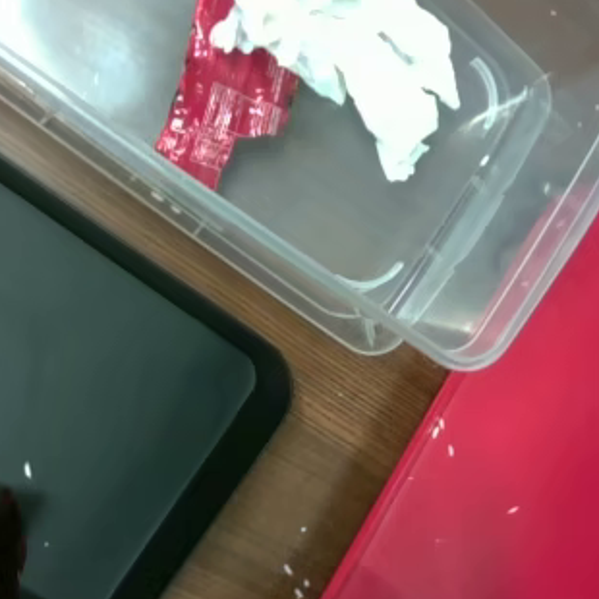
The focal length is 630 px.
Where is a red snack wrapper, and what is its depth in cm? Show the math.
Location: (238, 89)
Edge pixels: (186, 58), (294, 88)
Apparent size = sqrt((294 - 186)^2 + (88 - 58)^2) = 112 px
Actual size ≈ 5.1 cm
Distance = focal length * actual size / apparent size = 630 * 5.1 / 112 = 28.7 cm
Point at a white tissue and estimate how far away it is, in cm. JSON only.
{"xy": [327, 12], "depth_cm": 28.3}
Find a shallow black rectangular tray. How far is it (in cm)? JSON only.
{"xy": [91, 393], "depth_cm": 29.5}
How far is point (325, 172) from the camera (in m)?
0.320
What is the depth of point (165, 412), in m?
0.304
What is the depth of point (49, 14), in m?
0.284
